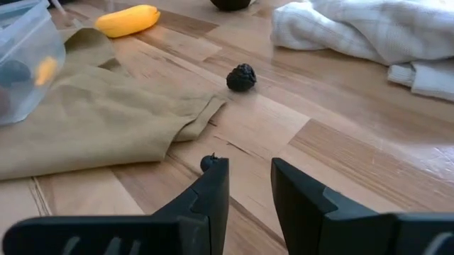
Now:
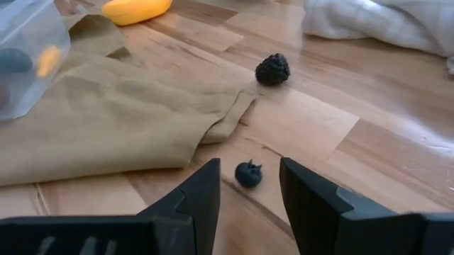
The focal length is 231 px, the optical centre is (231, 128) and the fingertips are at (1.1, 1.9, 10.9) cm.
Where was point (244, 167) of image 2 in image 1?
[207, 159]
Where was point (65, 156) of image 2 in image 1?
[60, 153]
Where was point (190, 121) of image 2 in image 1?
[167, 122]
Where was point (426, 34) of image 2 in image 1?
[370, 46]
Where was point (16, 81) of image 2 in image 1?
[16, 89]
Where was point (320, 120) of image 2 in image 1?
[278, 120]
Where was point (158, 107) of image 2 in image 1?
[141, 111]
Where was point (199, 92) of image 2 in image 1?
[178, 97]
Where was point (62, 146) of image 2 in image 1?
[57, 145]
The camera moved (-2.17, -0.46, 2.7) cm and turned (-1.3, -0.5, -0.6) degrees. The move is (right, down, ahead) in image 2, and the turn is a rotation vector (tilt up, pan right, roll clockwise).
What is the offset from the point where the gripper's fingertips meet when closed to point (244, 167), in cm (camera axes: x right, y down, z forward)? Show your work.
Match in image 1: (207, 159)
Lens distortion: small
With the camera's turn undone = (207, 159) rotated by (1.3, 0.5, 0.6) degrees = (209, 153)
Disparity in x = 209 − 244 = -35 px
Pixels from centre = 209 − 231 = -22 px
Depth = (focal length × move right − pixels from centre × move ahead) ÷ disparity = (231 × (-2.17) − (-22) × 2.7) ÷ (-35) = (-501.27 − (-59.4)) ÷ (-35) = -441.87 ÷ (-35) = 12.6 cm
Right of the camera = (x − centre x) × depth ÷ focal length = (244 − 231) × 12.6 ÷ 231 = 0.7 cm
Down from the camera = (y − centre y) × depth ÷ focal length = (167 − 128) × 12.6 ÷ 231 = 2.1 cm
From the fingertips = (right, down, depth) − fingertips = (0.7, 2.1, 12.6) − (1.1, 1.9, 10.9) = (-0.4, 0.2, 1.7) cm
Between the fingers? maybe
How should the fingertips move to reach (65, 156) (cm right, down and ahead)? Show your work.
Match in image 1: (60, 153)
Lens distortion: small
With the camera's turn undone = (60, 153) rotated by (1.3, 0.5, 0.6) degrees = (63, 146)
Disparity in y = 146 − 156 = -10 px
Pixels from centre = 146 − 128 = 18 px
Depth = (focal length × move down − pixels from centre × move ahead) ÷ disparity = (231 × (-0.46) − 18 × 2.7) ÷ (-10) = (-106.26 − 48.6) ÷ (-10) = -154.86 ÷ (-10) = 15.5 cm
Right of the camera ≈ -11.3 cm
Down from the camera ≈ 1.9 cm
From the fingertips = (right, down, depth) − fingertips = (-11.3, 1.9, 15.5) − (1.1, 1.9, 10.9) = (-12.4, 0.0, 4.6) cm
Between the fingers? no
